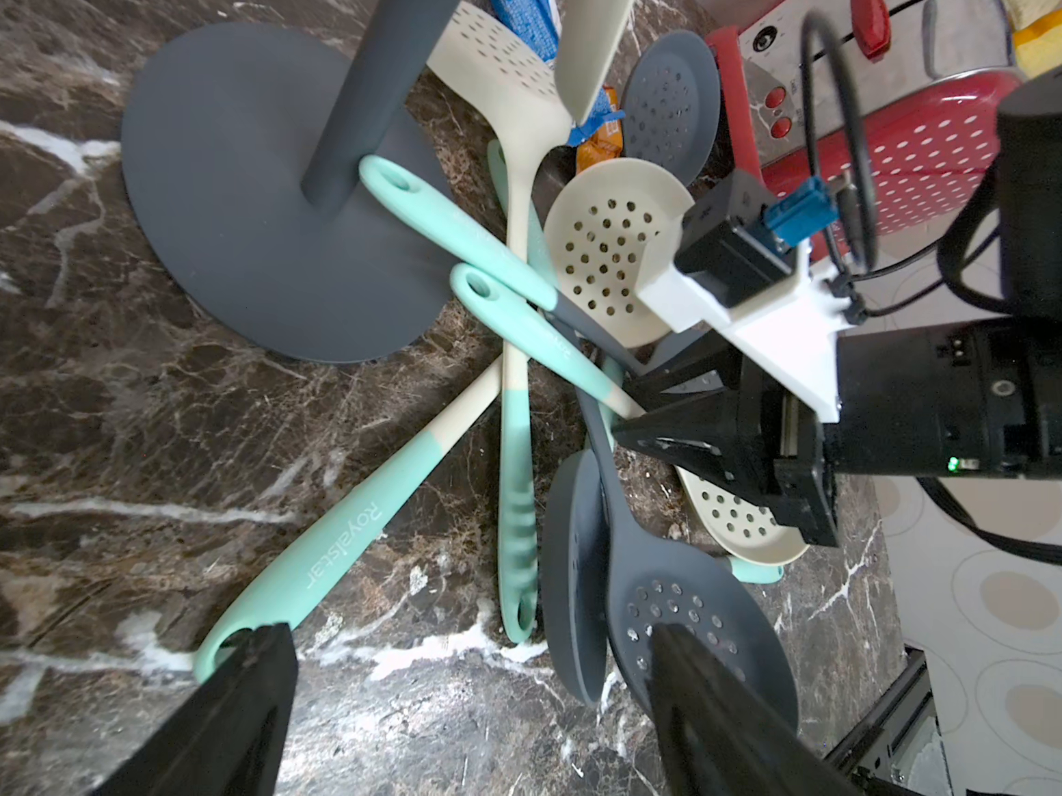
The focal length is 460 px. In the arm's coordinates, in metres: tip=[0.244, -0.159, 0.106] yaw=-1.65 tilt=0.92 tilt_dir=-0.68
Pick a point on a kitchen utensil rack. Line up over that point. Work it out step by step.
Kitchen utensil rack: at (244, 224)
Going straight down, the gripper lands at: (325, 588)
Gap right in the image ≈ -0.038 m
Gap up in the image ≈ 0.124 m
Image right, in the arm's axes = (cos(yaw), sin(yaw)) = (cos(-1.65), sin(-1.65)) = (-0.079, -0.997)
Image up, in the arm's axes = (-sin(yaw), cos(yaw)) = (0.997, -0.079)
Move = gap right × image right + gap up × image up = -0.038 × (-0.079, -0.997) + 0.124 × (0.997, -0.079) = (0.127, 0.028) m
New position = tip + move = (0.244, -0.159) + (0.127, 0.028) = (0.371, -0.131) m
Length of the move = √(0.127² + 0.028²) = 0.130 m
Lined up before the move (within 0.02 m)? 0.130 ≥ 0.02, so no
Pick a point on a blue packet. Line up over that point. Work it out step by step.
Blue packet: at (518, 10)
Going straight down, the gripper lands at: (325, 588)
Gap right in the image ≈ 0.096 m
Gap up in the image ≈ 0.304 m
Image right, in the arm's axes = (cos(yaw), sin(yaw)) = (cos(-1.65), sin(-1.65)) = (-0.079, -0.997)
Image up, in the arm's axes = (-sin(yaw), cos(yaw)) = (0.997, -0.079)
Move = gap right × image right + gap up × image up = 0.096 × (-0.079, -0.997) + 0.304 × (0.997, -0.079) = (0.296, -0.120) m
New position = tip + move = (0.244, -0.159) + (0.296, -0.120) = (0.540, -0.279) m
Length of the move = √(0.296² + (-0.120)²) = 0.319 m
Lined up before the move (within 0.02 m)? 0.319 ≥ 0.02, so no
